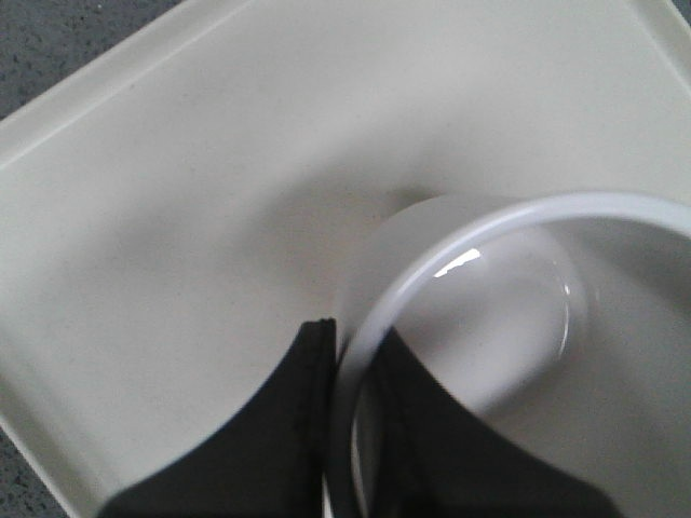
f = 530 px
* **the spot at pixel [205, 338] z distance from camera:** 8.1 inches
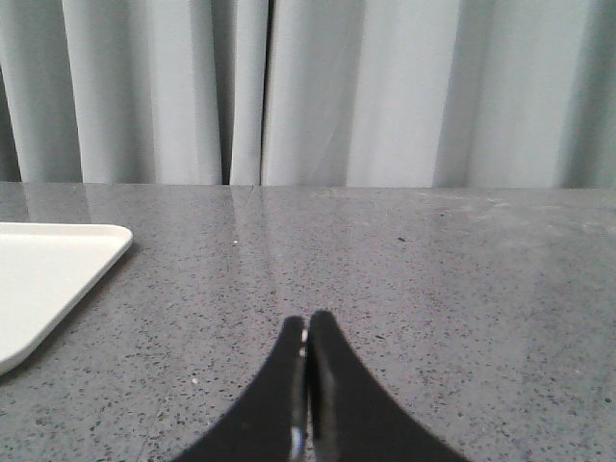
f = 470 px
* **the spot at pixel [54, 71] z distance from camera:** 25.0 inches
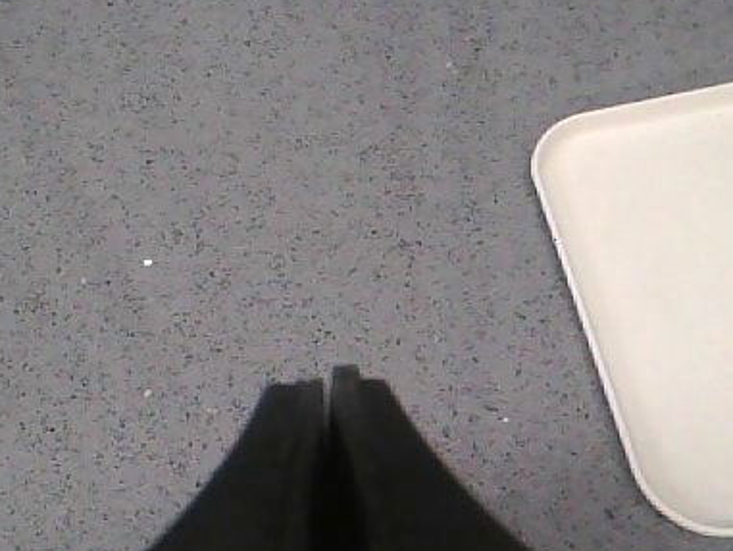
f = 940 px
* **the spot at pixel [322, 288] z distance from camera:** 19.0 inches
